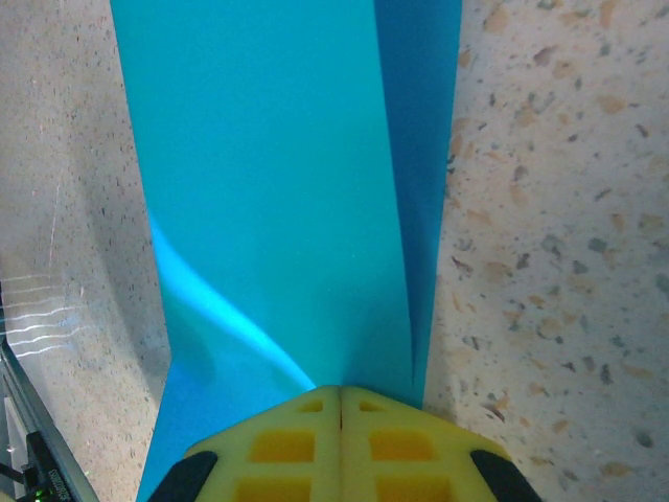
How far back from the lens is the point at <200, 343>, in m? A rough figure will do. 0.13
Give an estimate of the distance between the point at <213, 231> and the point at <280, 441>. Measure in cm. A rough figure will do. 6
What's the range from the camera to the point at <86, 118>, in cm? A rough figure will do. 20
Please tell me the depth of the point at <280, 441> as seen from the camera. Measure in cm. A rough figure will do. 7
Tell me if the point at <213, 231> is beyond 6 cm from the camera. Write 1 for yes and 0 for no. 1
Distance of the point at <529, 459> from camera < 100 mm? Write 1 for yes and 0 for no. 1
